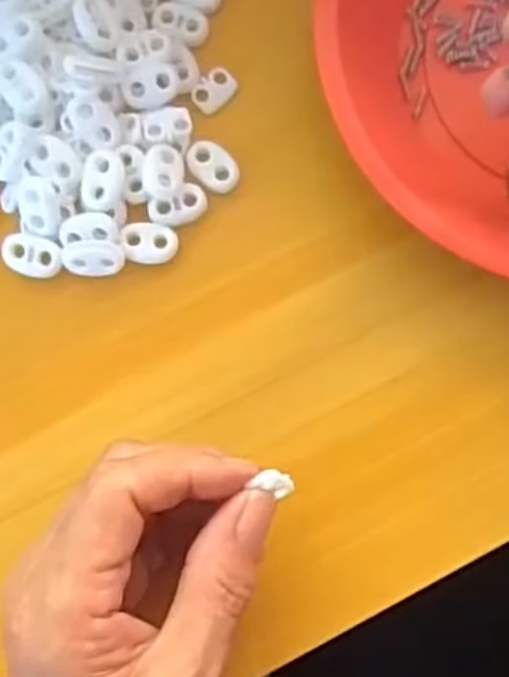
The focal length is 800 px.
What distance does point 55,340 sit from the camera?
303 mm

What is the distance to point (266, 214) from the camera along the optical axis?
0.314m

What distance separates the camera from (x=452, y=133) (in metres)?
0.317

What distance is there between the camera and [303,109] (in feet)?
1.044

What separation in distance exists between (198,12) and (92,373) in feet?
0.486

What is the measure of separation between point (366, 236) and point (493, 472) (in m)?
0.103

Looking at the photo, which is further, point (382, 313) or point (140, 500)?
point (382, 313)

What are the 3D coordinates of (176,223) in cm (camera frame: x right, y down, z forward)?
(-3.0, -4.4, 30.9)

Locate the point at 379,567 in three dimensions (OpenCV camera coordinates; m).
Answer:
(0.047, 0.087, 0.299)

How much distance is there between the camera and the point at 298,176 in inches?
12.41

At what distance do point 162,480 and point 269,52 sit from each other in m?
0.181

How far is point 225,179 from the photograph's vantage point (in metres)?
0.310

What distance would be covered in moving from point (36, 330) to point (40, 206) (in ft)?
0.151

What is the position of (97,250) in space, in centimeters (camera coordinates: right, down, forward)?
(-5.8, -3.3, 30.1)

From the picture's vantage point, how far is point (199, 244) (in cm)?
31.1

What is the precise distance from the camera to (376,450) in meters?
0.305

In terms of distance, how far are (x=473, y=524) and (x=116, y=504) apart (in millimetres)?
144

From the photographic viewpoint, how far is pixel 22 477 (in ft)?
0.976

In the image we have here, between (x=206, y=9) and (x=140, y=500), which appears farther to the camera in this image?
(x=206, y=9)

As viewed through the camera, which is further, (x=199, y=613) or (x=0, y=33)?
(x=0, y=33)

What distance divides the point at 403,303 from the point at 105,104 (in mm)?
136
